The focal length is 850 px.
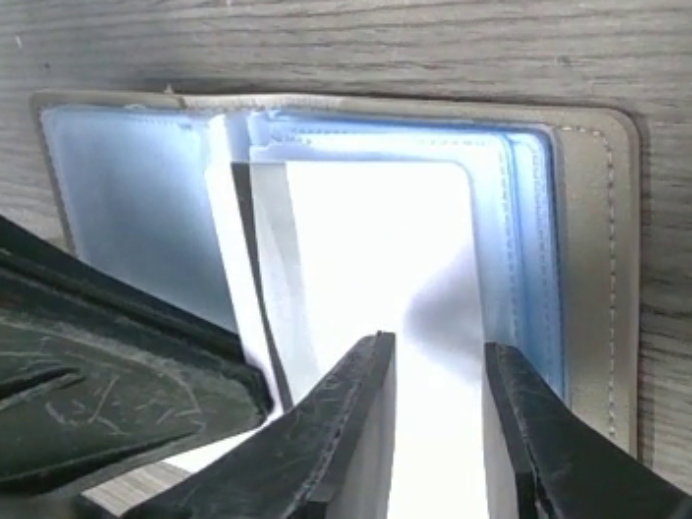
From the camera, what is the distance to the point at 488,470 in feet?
0.484

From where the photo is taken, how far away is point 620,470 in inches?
3.35

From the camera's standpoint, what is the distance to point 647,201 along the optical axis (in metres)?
0.127

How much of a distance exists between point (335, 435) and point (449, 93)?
2.84 inches

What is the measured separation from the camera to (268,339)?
0.180 m

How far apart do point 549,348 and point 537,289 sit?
0.011 m

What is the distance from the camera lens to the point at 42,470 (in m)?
0.183

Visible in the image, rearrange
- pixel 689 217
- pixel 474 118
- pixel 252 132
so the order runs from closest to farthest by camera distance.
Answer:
1. pixel 689 217
2. pixel 474 118
3. pixel 252 132

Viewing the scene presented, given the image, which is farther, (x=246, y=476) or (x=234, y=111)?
(x=234, y=111)

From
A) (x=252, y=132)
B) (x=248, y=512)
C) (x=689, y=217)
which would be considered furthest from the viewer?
(x=252, y=132)

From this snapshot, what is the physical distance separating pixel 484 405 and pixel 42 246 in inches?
3.84

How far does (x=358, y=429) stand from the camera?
0.347ft

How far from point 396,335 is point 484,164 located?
4.1cm

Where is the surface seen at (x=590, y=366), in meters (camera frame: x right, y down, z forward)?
(0.043, 0.019, 0.145)

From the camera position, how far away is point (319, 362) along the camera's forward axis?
0.180 metres

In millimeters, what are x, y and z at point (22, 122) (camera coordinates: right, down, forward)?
(-96, -41, 267)

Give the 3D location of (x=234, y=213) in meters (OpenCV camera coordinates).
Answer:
(-0.022, -0.009, 0.175)

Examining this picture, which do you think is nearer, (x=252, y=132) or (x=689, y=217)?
(x=689, y=217)

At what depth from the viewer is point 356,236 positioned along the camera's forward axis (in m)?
0.160

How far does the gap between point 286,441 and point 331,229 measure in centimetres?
7.1

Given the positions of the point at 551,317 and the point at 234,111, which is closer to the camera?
the point at 551,317

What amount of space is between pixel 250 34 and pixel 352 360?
8.1cm

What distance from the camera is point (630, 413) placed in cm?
14.2
